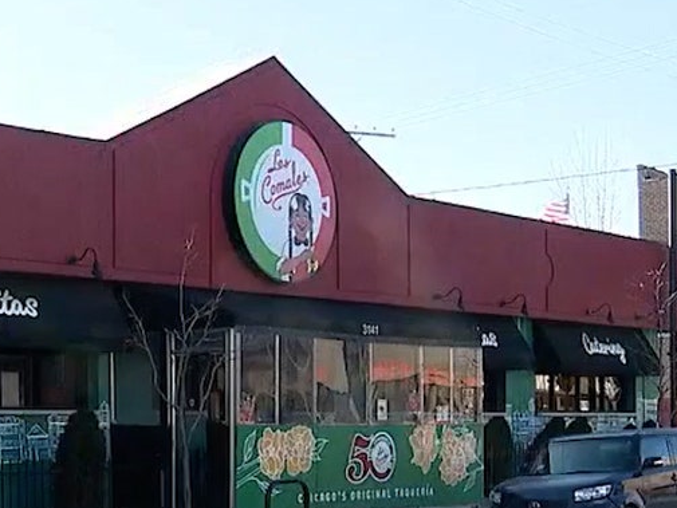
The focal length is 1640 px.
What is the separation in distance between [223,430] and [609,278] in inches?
574

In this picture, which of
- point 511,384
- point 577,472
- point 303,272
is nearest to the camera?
point 577,472

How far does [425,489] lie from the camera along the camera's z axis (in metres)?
27.0

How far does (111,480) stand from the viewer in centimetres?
2374

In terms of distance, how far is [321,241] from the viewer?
27553 millimetres

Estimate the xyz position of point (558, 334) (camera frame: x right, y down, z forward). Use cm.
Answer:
(447, 166, 3414)

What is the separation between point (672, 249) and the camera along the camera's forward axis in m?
31.9

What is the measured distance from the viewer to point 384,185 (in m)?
29.5

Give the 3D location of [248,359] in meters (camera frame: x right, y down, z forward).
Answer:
(-1.27, 1.50, 23.17)

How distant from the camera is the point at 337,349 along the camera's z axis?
25056 millimetres

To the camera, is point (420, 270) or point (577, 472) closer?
point (577, 472)

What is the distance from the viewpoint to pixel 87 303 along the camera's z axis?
23103 millimetres

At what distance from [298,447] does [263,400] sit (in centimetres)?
105

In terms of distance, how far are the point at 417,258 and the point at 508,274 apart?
325 cm

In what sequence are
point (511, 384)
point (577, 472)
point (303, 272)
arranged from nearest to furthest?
point (577, 472) < point (303, 272) < point (511, 384)

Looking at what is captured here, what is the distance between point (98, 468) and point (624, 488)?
7.13 m

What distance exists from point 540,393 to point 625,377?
359cm

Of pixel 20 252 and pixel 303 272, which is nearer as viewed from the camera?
pixel 20 252

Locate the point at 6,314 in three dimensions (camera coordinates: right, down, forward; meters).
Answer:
(-4.50, 0.81, 21.90)

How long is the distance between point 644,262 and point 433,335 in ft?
38.0

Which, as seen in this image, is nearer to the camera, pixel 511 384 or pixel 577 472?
pixel 577 472

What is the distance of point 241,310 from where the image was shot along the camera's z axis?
24895 millimetres

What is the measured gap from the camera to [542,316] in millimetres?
33734
